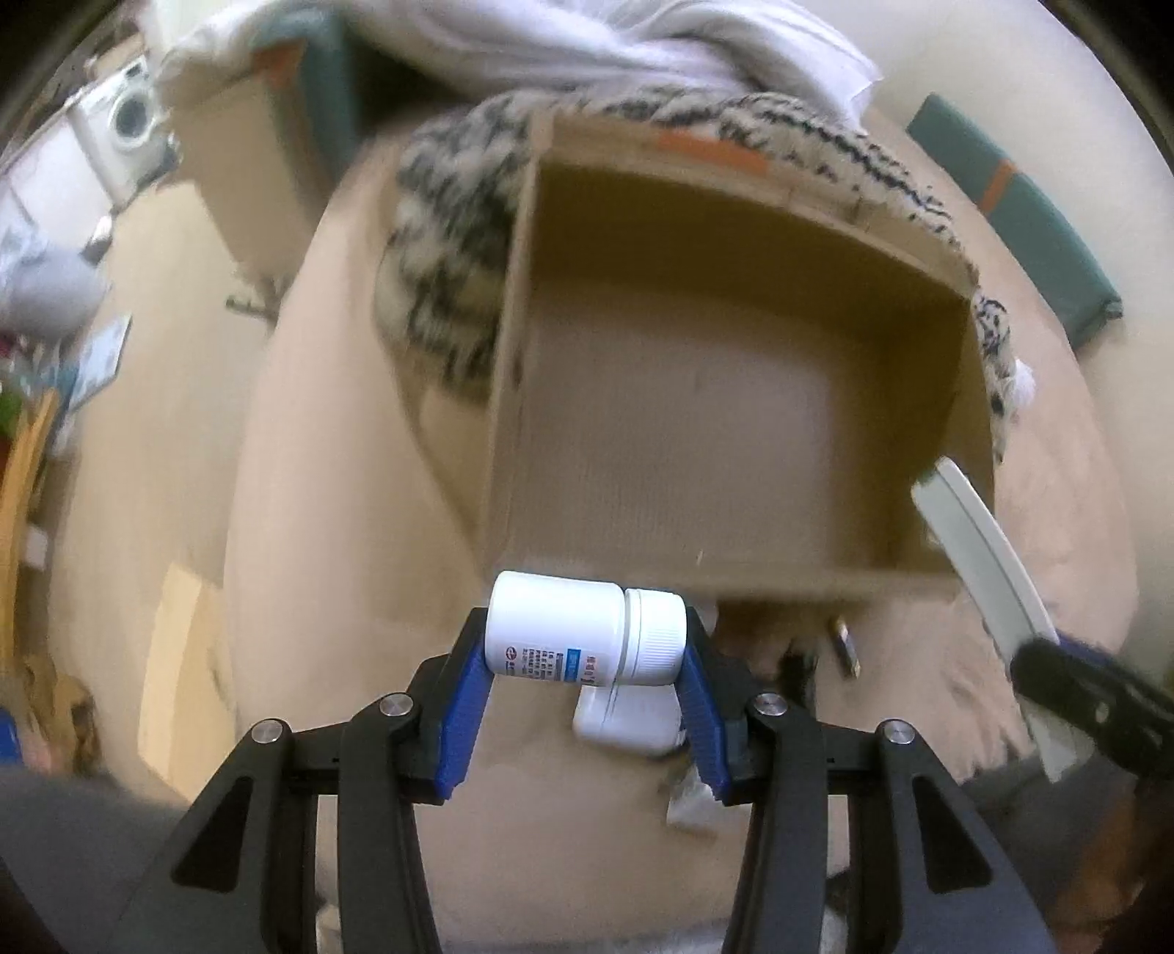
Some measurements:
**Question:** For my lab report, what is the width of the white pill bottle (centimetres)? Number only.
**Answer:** 2.4

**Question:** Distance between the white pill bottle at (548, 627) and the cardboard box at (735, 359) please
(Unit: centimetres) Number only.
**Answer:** 24.2

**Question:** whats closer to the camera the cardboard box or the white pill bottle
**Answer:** white pill bottle

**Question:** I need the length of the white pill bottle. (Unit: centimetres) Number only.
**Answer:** 4.5

